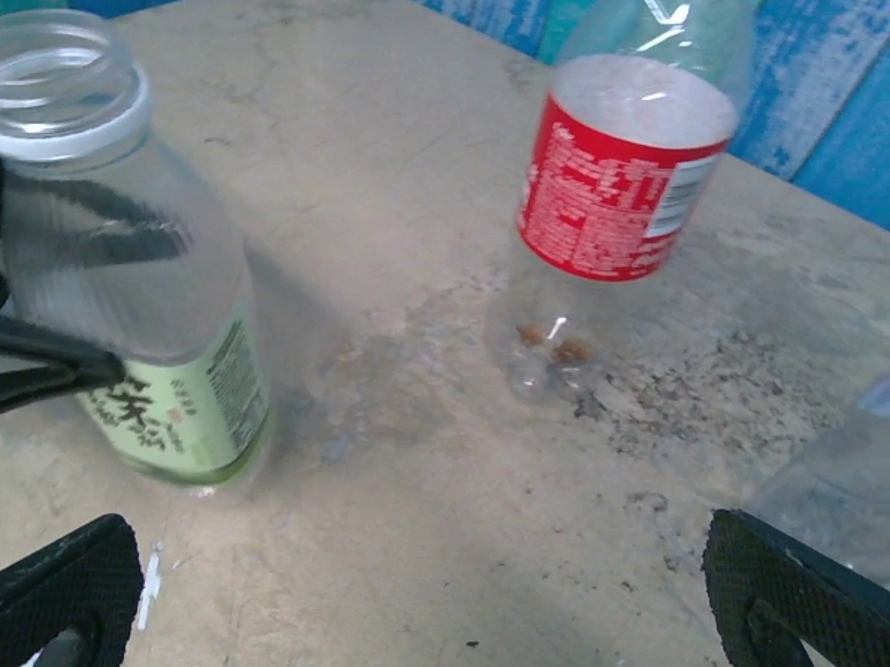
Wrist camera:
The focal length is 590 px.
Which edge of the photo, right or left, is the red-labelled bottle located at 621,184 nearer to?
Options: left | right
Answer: right
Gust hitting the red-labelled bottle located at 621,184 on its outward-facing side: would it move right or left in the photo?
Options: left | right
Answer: left
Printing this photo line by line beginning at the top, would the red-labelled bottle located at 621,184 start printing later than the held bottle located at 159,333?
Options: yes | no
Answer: no
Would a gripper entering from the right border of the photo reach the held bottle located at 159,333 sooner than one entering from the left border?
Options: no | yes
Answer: no
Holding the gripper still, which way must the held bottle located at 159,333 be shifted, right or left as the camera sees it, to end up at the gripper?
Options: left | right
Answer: right
